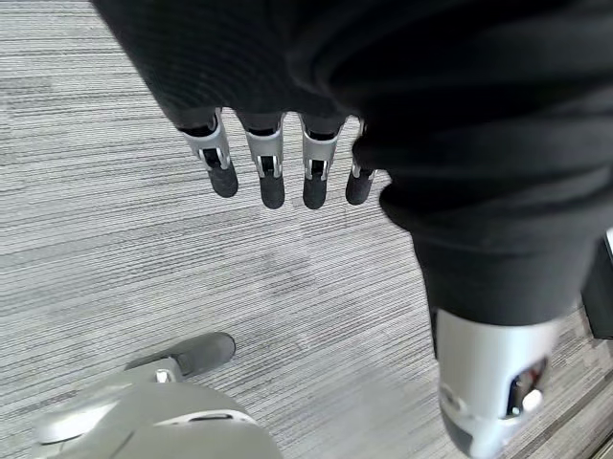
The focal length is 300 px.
the point at [411, 413] vs the point at [445, 69] farther ... The point at [411, 413].
the point at [508, 335] distance to camera ... 6.6 cm.
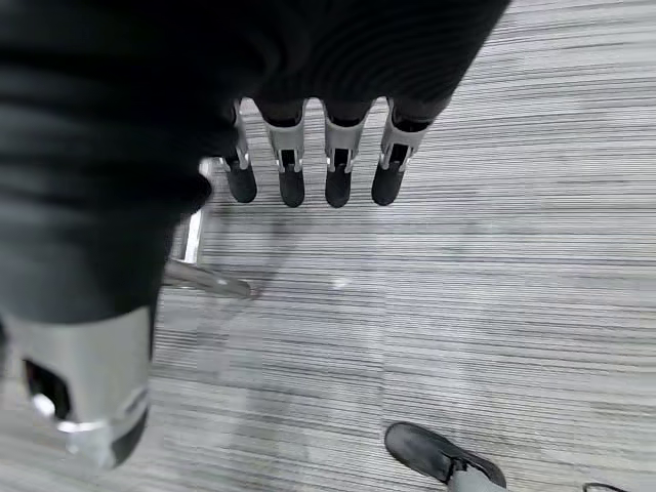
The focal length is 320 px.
the point at [239, 454] vs the point at [391, 191] farther ... The point at [239, 454].
the point at [247, 212] distance to camera ... 62.1 cm.
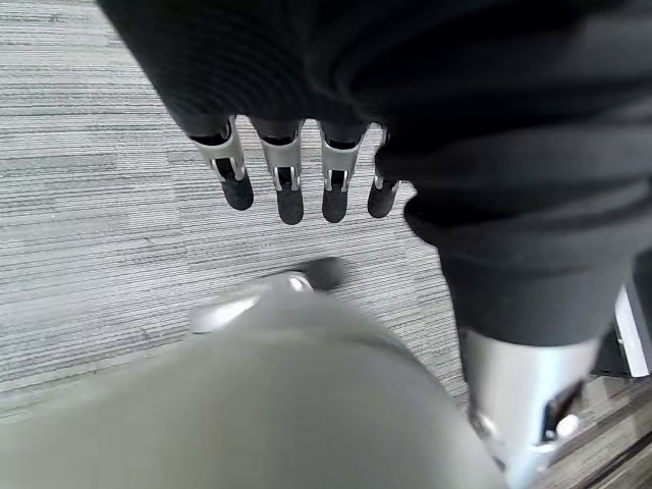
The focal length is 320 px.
the point at [343, 207] vs the point at [536, 348] farther ... The point at [343, 207].
the point at [348, 100] distance to camera ... 6.0 cm.
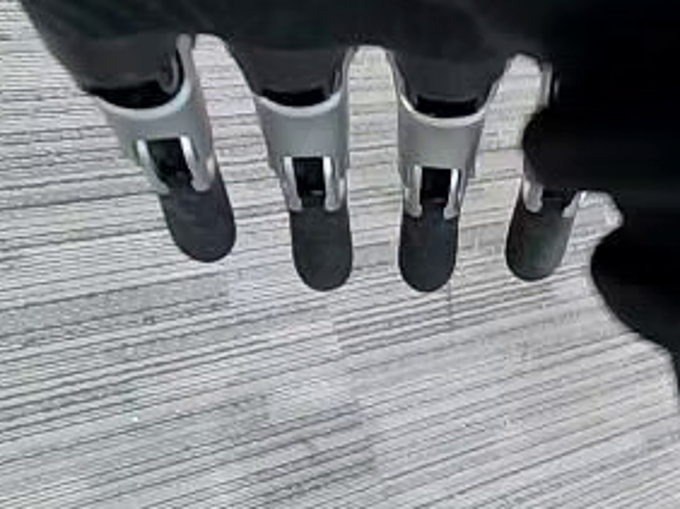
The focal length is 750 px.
the point at [271, 420] distance to camera ... 57.1 cm.
